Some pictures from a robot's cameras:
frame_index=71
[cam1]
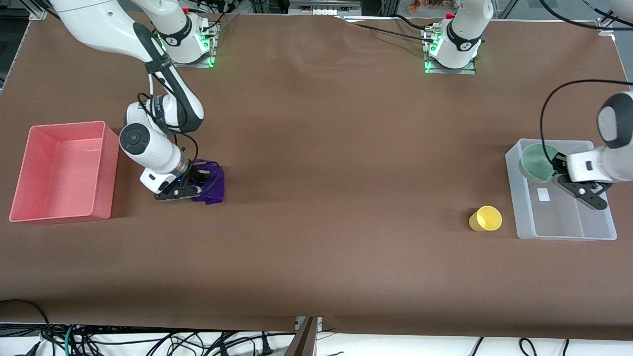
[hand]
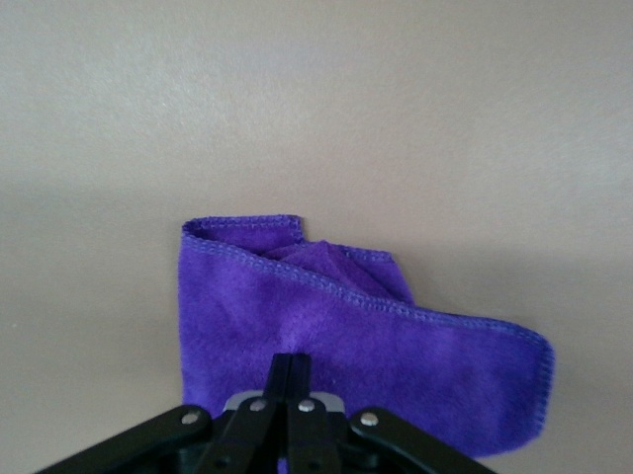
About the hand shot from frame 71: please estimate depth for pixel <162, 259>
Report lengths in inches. ~7.8 in.
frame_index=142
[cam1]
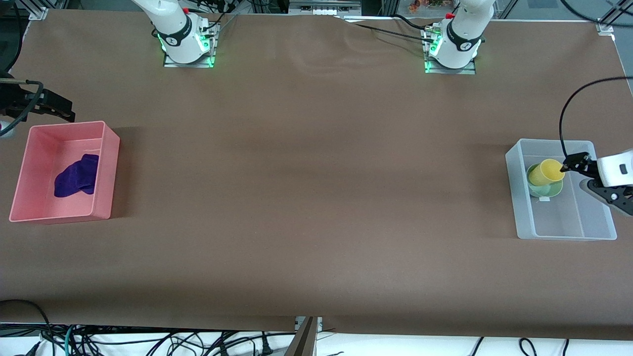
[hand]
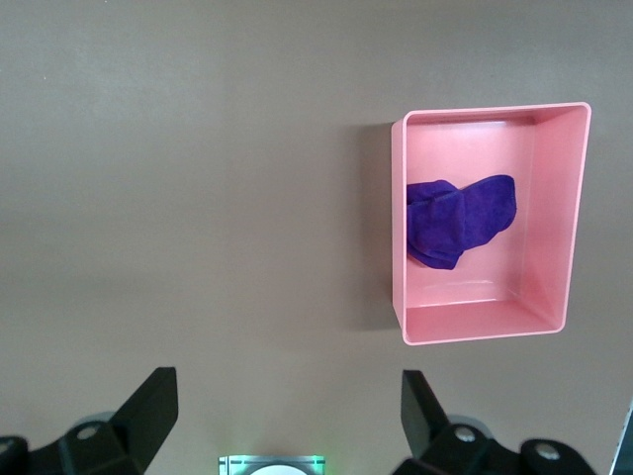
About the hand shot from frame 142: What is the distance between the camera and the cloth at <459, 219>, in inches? ~21.7 in.
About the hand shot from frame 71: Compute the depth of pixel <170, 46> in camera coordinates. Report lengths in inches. ~7.2 in.
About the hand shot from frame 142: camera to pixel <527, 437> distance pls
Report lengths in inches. ~28.6 in.
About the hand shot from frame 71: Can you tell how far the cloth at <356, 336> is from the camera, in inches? ~6.7 in.
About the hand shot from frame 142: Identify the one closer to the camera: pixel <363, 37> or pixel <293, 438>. Pixel <363, 37>.
